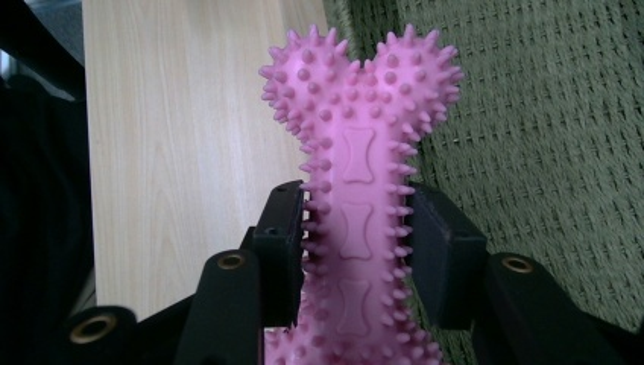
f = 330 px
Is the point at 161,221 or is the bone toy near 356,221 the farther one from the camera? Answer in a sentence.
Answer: That's the point at 161,221.
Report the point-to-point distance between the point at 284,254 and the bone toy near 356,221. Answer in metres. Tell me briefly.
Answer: Roughly 0.018 m in a straight line.
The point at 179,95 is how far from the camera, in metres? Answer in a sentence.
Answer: The camera is 0.310 m from the point at 179,95.
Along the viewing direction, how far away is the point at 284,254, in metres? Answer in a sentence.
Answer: The depth is 0.065 m.
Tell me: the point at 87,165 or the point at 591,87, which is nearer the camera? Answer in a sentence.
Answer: The nearer one is the point at 591,87.
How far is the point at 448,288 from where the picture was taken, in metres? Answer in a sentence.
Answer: I'd say 0.064 m.
